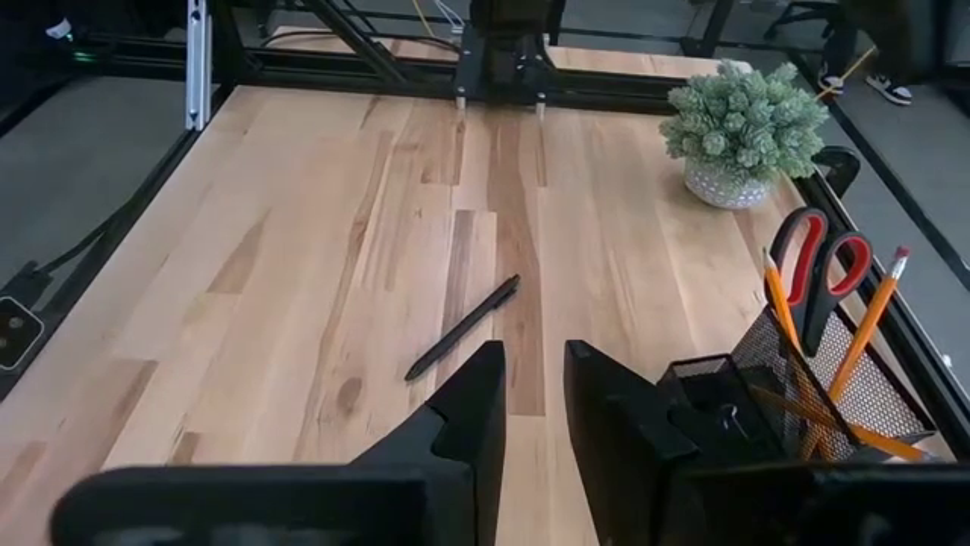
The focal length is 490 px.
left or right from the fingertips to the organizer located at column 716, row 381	right
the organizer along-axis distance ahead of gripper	23 cm
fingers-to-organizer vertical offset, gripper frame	down: 16 cm
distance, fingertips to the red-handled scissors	30 cm
